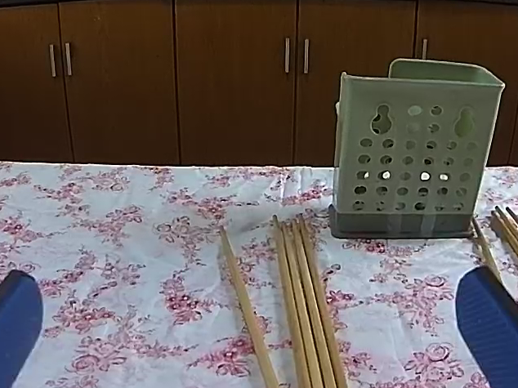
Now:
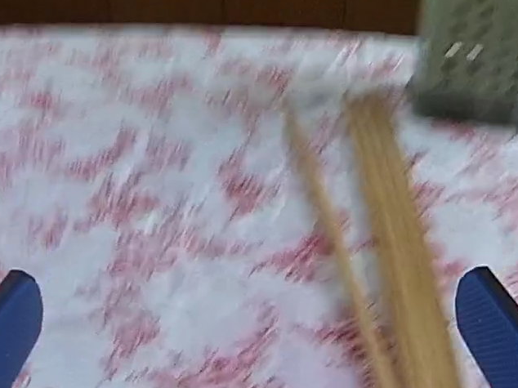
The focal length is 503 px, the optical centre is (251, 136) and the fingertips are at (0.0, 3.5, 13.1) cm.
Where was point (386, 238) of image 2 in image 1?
[301, 339]
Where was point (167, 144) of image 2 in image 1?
[121, 267]
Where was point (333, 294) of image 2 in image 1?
[254, 384]
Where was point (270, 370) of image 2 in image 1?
out of view
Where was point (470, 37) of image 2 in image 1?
[377, 164]
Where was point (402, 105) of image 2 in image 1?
[323, 226]
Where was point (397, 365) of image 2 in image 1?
out of view
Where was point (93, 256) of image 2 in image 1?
[61, 356]
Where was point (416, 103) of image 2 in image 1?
[335, 223]
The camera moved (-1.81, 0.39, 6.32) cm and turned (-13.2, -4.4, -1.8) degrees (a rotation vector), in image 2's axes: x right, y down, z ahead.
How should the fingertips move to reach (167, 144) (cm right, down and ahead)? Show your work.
In image 1: (121, 267)
Lens distortion: small
Corrected for the turn = (121, 267) rotated by (13.2, 4.4, 1.8) degrees = (163, 144)
Disparity in x = 163 - 167 = -4 px, too small to triangulate
Depth ≈ 32.0 cm
Right of the camera = (x - centre x) × depth / focal length = (167 - 251) × 32.0 / 503 = -5.3 cm
Down from the camera = (y - centre y) × depth / focal length = (144 - 136) × 32.0 / 503 = 0.5 cm
From the fingertips = (right, down, depth) - fingertips = (-5.3, 0.5, 32.0) - (0.0, 3.5, 13.1) = (-5.3, -3.0, 18.9) cm
Is that point where the fingertips would close? no
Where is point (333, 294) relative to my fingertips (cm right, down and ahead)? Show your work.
In image 1: (254, 384)
Lens distortion: too large to triangulate
Depth ≈ 22.1 cm
Right of the camera ≈ 3.7 cm
Down from the camera ≈ 7.3 cm
From the fingertips = (right, down, depth) - fingertips = (3.7, 7.3, 22.1) - (0.0, 3.5, 13.1) = (3.7, 3.8, 9.0) cm
Is that point where the fingertips would close? no
